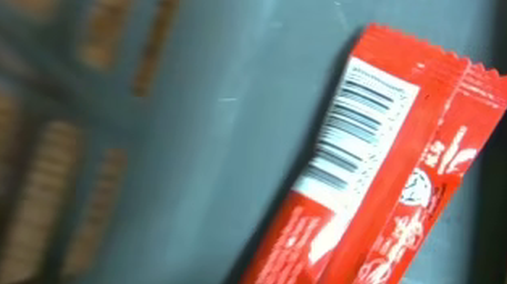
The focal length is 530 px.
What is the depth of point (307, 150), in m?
0.121
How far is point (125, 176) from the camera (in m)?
0.105
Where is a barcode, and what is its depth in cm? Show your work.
Pixel: (375, 97)
Edges: (324, 203), (385, 73)
Span in pixels = √((385 - 324)² + (203 - 73)²) = 144 px
Physical span ≈ 3.0 cm
Depth = focal length · physical span / span in pixels = 530 · 3.0 / 144 = 11.0 cm
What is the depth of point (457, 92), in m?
0.108
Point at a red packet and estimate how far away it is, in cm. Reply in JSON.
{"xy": [422, 100], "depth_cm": 10.9}
